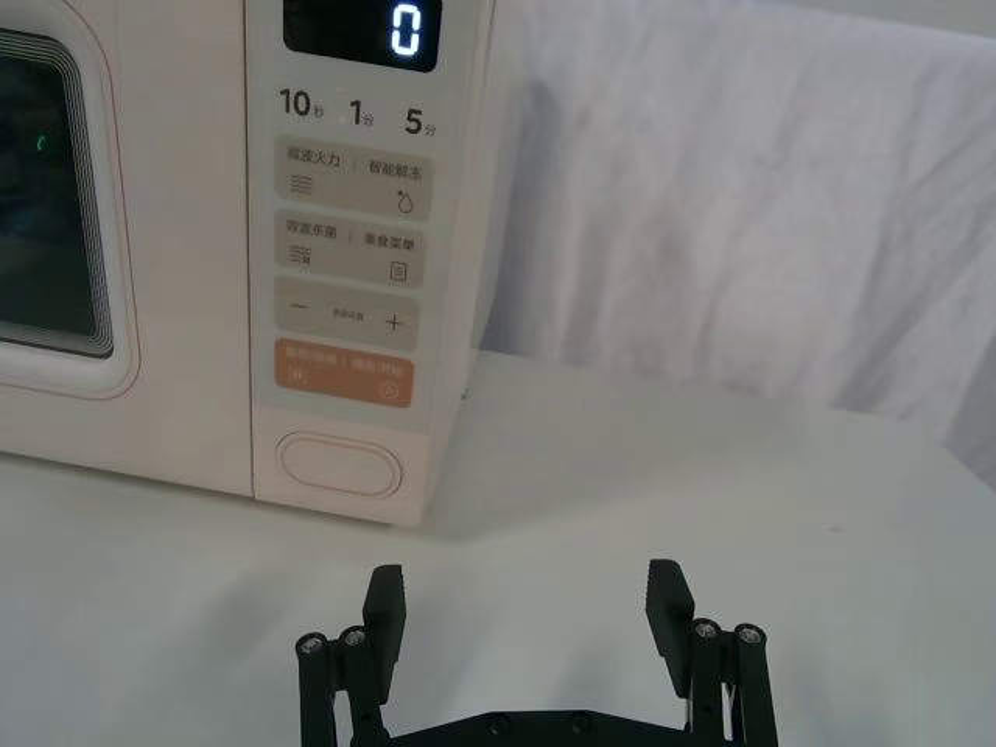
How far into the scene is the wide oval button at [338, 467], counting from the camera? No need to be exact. 0.27 metres, roughly.
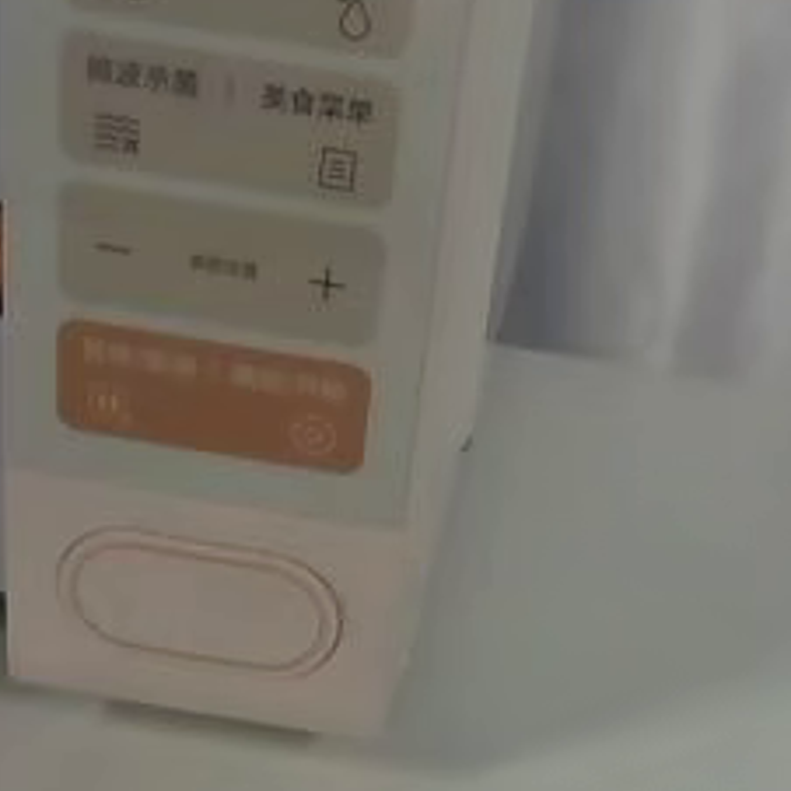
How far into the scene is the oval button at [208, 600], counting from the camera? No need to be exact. 0.27 metres, roughly.
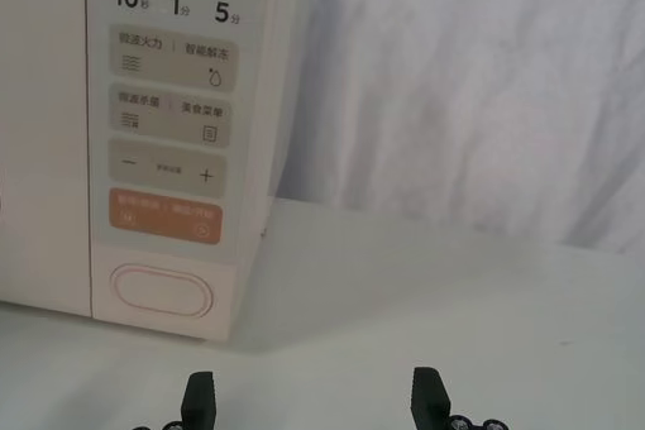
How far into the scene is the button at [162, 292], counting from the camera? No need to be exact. 0.27 metres, roughly.
